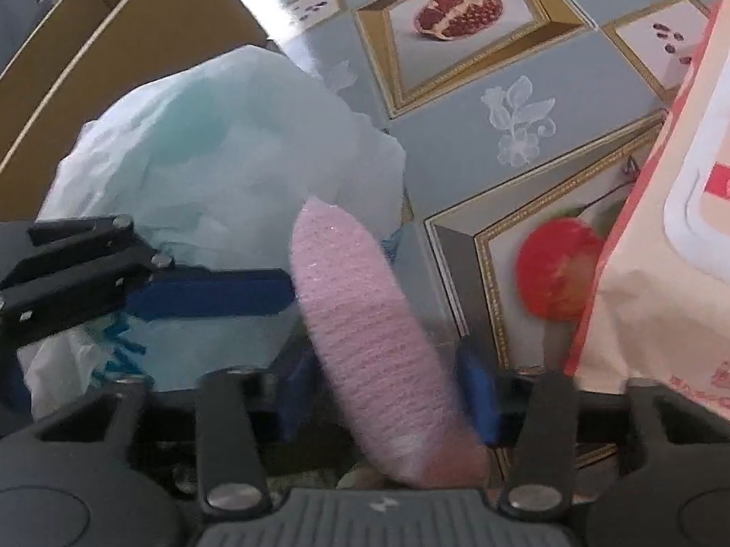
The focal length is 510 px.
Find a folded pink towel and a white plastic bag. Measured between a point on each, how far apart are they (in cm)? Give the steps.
Folded pink towel: at (371, 331), depth ≈ 12.0 cm
White plastic bag: at (214, 140), depth ≈ 18.3 cm
Difference in the image plane ≈ 8.4 cm
Depth difference = 18.3 - 12.0 = 6.3 cm
Total distance = √(difference in the image plane² + depth difference²) = √(8.4² + 6.3²) = 10.5 cm
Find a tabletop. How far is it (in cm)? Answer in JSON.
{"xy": [521, 85], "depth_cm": 25.7}
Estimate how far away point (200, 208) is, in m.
0.18
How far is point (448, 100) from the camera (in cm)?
27.5
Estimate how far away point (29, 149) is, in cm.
27.5
